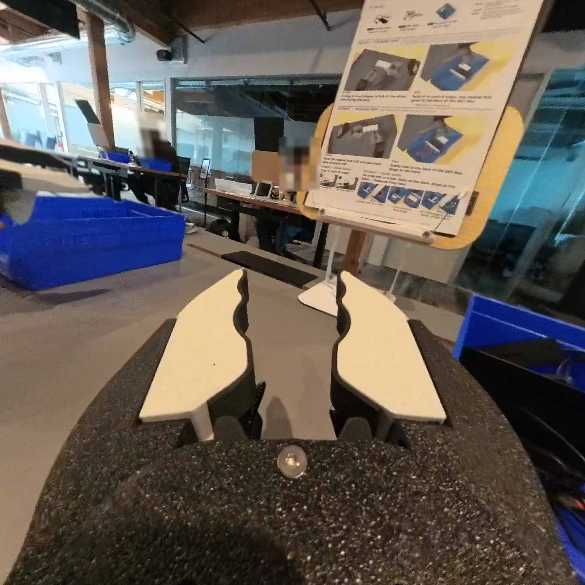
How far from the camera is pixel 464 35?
0.405 m

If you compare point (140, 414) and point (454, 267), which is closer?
point (140, 414)

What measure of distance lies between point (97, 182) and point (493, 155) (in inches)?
195.00

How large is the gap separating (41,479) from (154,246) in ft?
1.383

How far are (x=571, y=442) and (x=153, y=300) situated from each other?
520mm

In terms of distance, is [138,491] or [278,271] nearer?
[138,491]

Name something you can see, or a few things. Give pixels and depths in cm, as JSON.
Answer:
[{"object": "black mat", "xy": [269, 267], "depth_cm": 63.4}, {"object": "bare grey table", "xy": [79, 348], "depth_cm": 27.1}]

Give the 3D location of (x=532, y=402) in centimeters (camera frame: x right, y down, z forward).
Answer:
(22.5, 10.3, 23.1)

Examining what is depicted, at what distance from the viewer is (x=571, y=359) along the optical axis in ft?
0.982

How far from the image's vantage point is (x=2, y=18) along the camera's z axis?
445.7cm

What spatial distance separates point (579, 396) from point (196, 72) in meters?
6.262

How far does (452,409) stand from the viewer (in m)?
0.062

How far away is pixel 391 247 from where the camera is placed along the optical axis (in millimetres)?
3689

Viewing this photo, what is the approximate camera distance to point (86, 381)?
23.5 centimetres

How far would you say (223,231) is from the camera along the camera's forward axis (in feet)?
9.032

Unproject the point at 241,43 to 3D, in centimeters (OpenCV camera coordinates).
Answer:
(-81.3, -399.5, 393.2)

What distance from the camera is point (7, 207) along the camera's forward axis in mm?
233

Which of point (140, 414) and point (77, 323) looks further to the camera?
point (77, 323)
